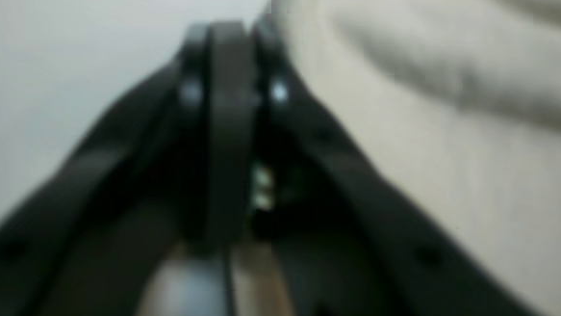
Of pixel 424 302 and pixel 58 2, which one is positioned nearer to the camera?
pixel 424 302

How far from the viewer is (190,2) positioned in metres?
0.115

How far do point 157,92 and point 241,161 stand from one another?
0.020 metres

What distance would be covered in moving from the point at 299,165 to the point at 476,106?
7.0cm

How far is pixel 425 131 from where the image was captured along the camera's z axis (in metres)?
0.137

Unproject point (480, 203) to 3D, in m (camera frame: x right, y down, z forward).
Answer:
(0.051, 0.011, 0.144)

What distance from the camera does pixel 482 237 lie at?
5.76 inches

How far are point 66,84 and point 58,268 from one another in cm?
6.6

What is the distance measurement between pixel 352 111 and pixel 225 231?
47 mm

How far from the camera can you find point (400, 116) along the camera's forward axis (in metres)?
0.135

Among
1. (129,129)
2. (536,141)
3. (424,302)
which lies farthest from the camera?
(536,141)

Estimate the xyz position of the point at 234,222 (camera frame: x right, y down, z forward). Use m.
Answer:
(-0.009, 0.012, 0.103)

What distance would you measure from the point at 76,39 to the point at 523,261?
0.423 feet

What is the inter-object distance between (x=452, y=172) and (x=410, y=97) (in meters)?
0.023

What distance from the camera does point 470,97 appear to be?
0.136 m

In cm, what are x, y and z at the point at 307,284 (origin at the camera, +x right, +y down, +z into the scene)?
(0.4, 2.0, 8.7)

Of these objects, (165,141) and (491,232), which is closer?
(165,141)

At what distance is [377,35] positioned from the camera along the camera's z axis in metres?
0.128

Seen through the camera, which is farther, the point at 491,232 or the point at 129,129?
the point at 491,232

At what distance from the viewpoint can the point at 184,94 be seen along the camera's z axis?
9.3 centimetres

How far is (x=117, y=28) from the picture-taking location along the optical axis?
0.113 metres

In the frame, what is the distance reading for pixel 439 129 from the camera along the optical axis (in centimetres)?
13.8

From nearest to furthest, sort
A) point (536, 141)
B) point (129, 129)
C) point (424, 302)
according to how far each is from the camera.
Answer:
point (424, 302) < point (129, 129) < point (536, 141)
